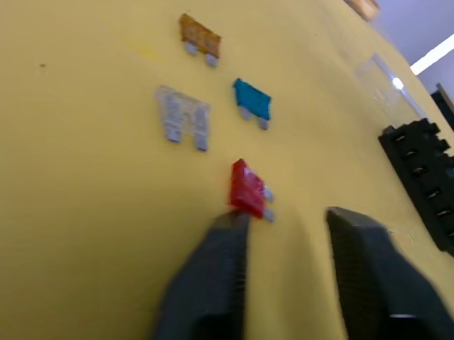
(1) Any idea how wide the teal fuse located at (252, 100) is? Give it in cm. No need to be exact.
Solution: 2
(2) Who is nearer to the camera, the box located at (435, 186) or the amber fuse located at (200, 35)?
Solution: amber fuse
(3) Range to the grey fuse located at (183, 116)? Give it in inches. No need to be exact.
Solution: 5
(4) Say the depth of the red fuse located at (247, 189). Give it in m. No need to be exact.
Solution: 0.11
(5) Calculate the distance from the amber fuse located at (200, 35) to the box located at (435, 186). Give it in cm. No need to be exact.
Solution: 19
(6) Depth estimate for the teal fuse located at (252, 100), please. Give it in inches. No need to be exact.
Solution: 6
